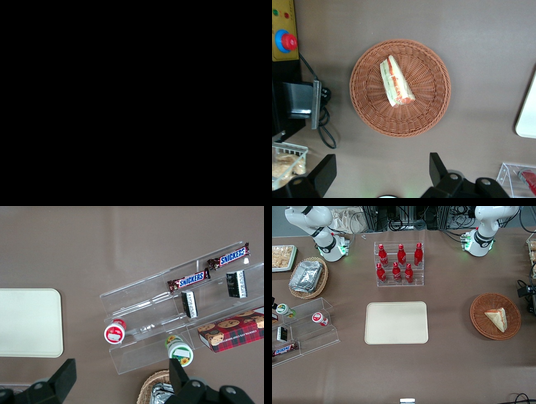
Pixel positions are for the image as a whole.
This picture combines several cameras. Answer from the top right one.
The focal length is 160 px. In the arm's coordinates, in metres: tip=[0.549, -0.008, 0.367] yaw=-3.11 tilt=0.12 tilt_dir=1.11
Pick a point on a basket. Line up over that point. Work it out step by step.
Basket: at (432, 112)
Going straight down, the gripper lands at: (405, 95)
Gap right in the picture ≈ 0.083 m
Gap up in the picture ≈ -0.074 m
Picture right, in the arm's axes = (cos(yaw), sin(yaw)) = (cos(-3.11), sin(-3.11)) = (-1.000, -0.032)
Picture up, in the arm's axes = (-sin(yaw), cos(yaw)) = (0.032, -1.000)
Move = gap right · picture right + gap up · picture up = 0.083 · (-1.000, -0.032) + (-0.074) · (0.032, -1.000) = (-0.085, 0.071) m
Goal = tip + move = (0.549, -0.008) + (-0.085, 0.071) = (0.464, 0.063) m
Length of the move = √((-0.085)² + 0.071²) = 0.111 m
Lined up already (within 0.02 m)? 0.111 ≥ 0.02, so no
